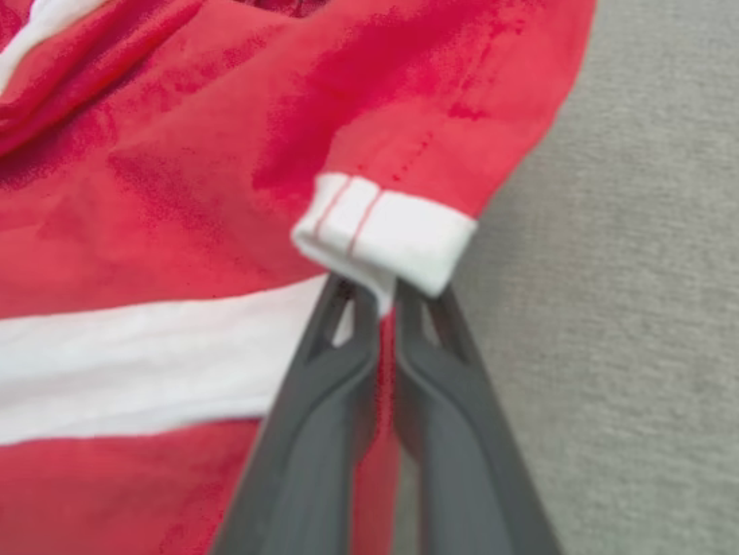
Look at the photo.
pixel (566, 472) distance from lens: 122 mm.
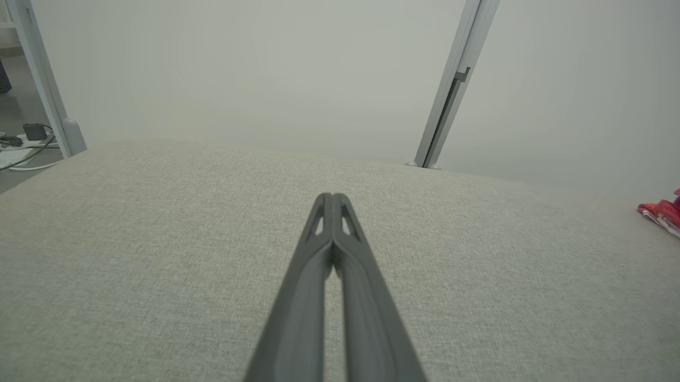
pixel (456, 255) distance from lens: 251 mm.
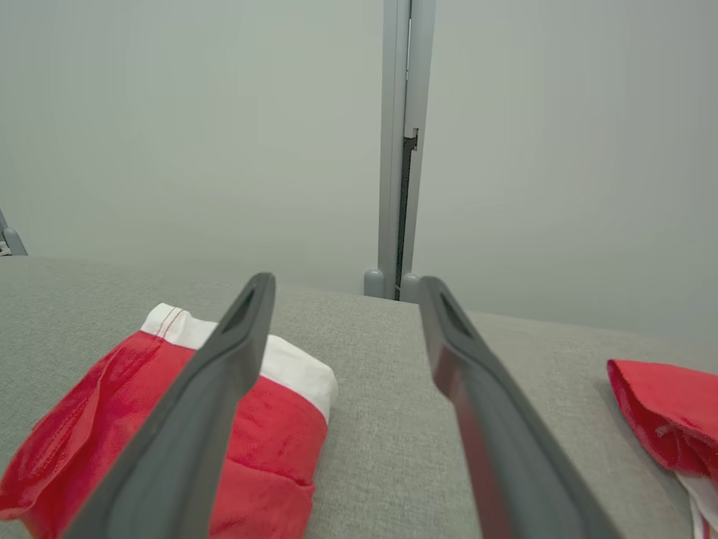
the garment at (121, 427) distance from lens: 190 mm.
